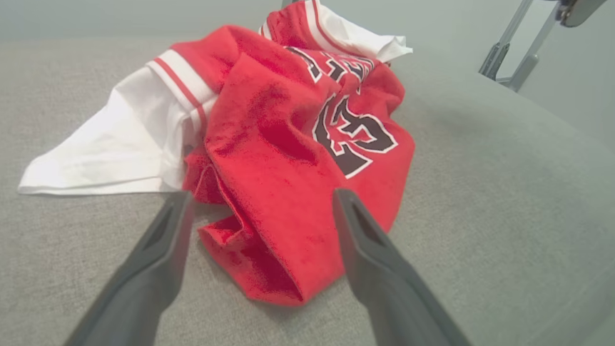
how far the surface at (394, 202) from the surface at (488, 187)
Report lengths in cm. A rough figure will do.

Looks like 12 cm.

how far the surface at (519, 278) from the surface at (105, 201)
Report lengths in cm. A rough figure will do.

Looks like 28 cm.

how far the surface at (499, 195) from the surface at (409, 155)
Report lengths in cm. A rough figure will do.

Looks like 9 cm.

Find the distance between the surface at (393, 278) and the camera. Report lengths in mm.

76 mm.

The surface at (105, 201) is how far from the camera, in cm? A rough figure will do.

The camera is 19 cm from the surface at (105, 201).

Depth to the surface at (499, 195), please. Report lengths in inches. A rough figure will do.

The depth is 13 in.

